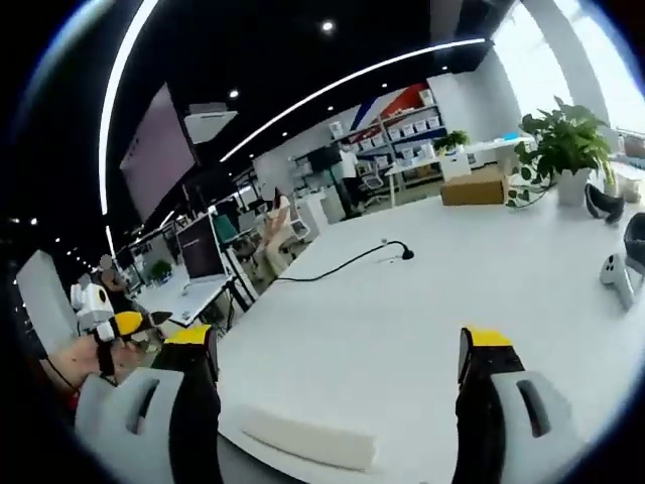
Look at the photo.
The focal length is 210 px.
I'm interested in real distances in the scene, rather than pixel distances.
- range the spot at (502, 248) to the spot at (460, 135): 300.5cm
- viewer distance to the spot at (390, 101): 472.5cm
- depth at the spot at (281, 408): 27.6cm
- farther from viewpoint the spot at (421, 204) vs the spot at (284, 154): the spot at (284, 154)
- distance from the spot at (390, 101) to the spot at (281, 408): 611.8cm
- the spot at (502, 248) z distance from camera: 42.6cm
